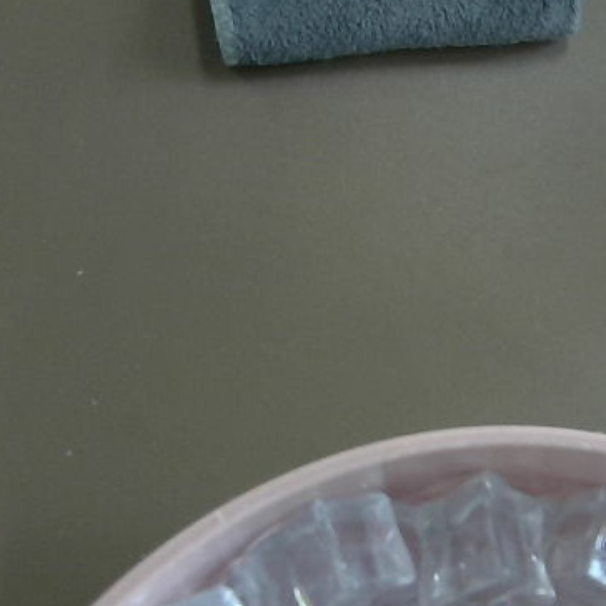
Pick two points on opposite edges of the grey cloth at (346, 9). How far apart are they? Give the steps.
Physical size ≈ 12.3 cm
Edge pixels: (207, 9), (580, 9)
Size in pixels = 580 - 207 = 373 px
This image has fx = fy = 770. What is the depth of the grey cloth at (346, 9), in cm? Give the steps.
Depth = focal length · physical size / size in pixels = 770 · 12.3 / 373 = 25.4 cm
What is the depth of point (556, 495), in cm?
16.4
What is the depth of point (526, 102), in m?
0.265
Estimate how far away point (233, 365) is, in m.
0.234
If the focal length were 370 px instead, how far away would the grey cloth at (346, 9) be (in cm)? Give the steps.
Depth = focal length · physical size / size in pixels = 370 · 12.3 / 373 = 12.2 cm
